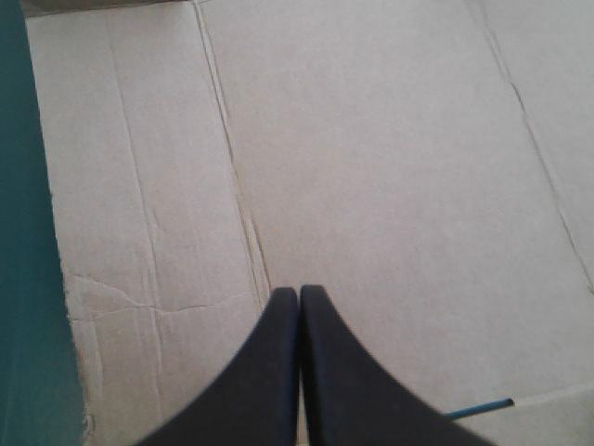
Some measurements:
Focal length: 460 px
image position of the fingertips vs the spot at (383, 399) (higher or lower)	Higher.
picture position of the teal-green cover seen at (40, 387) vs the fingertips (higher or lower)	Lower.
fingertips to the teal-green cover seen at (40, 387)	0.141 m left; 0.117 m down; 0.104 m forward.
